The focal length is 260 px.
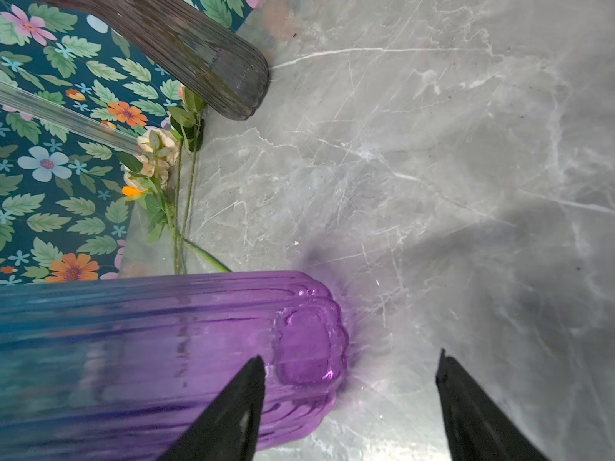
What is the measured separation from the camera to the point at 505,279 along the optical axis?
12.5cm

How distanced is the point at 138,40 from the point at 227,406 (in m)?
0.384

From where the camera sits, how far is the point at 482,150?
0.148 metres

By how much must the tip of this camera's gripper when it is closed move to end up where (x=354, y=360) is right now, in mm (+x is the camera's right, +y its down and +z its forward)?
(20, 37, 86)

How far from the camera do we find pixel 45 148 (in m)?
0.736

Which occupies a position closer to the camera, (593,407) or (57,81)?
(593,407)

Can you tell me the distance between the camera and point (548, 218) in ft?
0.384

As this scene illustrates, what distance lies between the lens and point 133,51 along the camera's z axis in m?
0.628

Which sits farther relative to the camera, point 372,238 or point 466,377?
point 372,238

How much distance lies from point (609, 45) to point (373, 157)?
0.146 m

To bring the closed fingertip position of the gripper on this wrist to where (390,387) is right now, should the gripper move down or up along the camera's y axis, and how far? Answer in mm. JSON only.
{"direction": "down", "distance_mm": 43}

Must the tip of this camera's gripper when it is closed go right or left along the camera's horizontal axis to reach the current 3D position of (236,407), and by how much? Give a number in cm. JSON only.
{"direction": "left", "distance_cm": 3.4}

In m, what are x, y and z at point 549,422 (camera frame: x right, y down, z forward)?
(0.108, 0.080, 0.102)

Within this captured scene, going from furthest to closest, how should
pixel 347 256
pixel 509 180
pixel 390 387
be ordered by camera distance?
pixel 347 256
pixel 390 387
pixel 509 180

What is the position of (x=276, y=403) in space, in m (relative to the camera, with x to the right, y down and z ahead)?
(-0.016, 0.090, 0.150)

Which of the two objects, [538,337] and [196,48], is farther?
[196,48]

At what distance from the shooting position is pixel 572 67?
12.2 centimetres

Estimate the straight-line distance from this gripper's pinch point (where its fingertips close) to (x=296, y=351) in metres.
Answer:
0.069

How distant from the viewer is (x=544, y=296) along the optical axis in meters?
0.112

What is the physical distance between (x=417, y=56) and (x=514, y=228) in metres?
0.153

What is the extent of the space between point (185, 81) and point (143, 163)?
27.9cm

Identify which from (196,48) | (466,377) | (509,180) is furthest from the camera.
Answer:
(196,48)

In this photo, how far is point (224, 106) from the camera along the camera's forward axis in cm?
37.7

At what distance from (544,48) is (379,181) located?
0.410 feet

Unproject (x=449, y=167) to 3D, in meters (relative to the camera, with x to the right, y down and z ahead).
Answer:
(0.096, -0.040, 0.161)

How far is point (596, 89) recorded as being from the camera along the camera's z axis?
0.112 m
